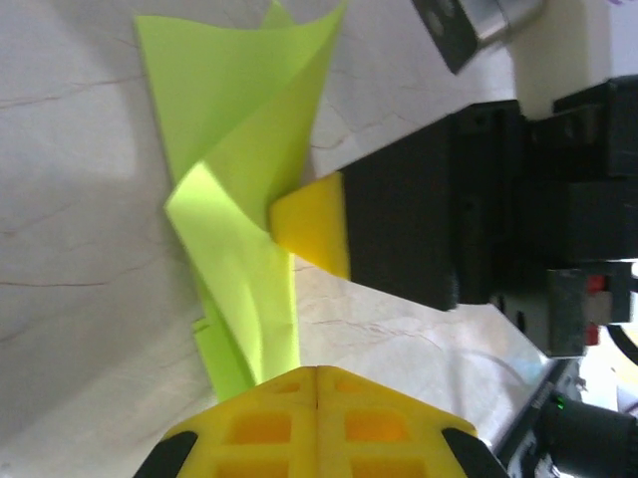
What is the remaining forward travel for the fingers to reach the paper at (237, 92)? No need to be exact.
0.08 metres

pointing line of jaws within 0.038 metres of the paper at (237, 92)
No

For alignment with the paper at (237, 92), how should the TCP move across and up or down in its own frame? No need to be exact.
Left by 0.03 metres, up by 0.06 metres

